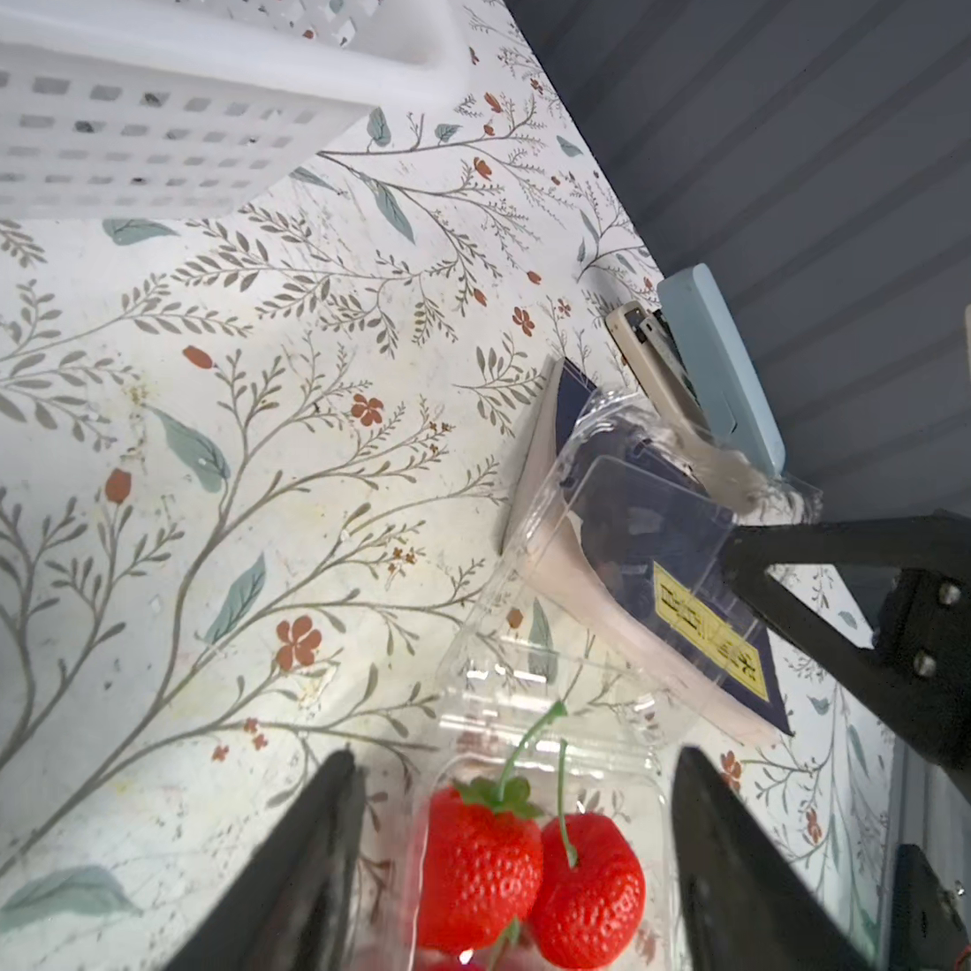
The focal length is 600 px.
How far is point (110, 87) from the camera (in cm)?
13.5
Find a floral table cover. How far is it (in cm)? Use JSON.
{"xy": [96, 482], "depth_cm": 16.9}
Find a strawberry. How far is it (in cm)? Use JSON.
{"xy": [486, 840], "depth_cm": 17.6}
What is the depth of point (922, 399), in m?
0.490
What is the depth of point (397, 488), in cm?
23.8
